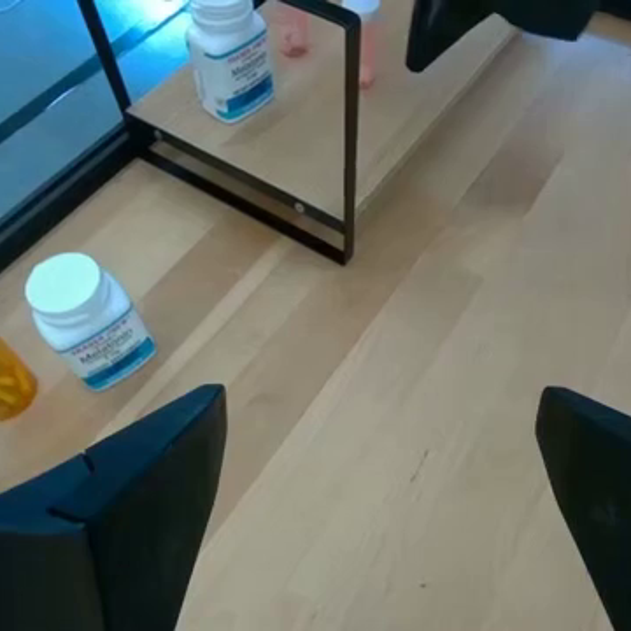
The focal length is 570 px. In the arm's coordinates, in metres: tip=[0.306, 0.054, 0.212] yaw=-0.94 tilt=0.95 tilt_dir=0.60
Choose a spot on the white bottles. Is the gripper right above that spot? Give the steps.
White bottles: pixel (232, 60)
Going straight down, the gripper lands at: (338, 601)
Offset right in the picture ≈ -0.072 m
Offset up in the picture ≈ 0.307 m
Picture right, in the arm's axes = (cos(yaw), sin(yaw)) = (cos(-0.94), sin(-0.94)) = (0.590, -0.808)
Picture up, in the arm's axes = (-sin(yaw), cos(yaw)) = (0.808, 0.590)
Move = offset right × picture right + offset up × picture up = -0.072 × (0.590, -0.808) + 0.307 × (0.808, 0.590) = (0.206, 0.239) m
Goal = tip + move = (0.306, 0.054) + (0.206, 0.239) = (0.512, 0.293) m
Distance to move = √(0.206² + 0.239²) = 0.316 m
Lined up (within 0.02 m)? 0.316 ≥ 0.02, so no
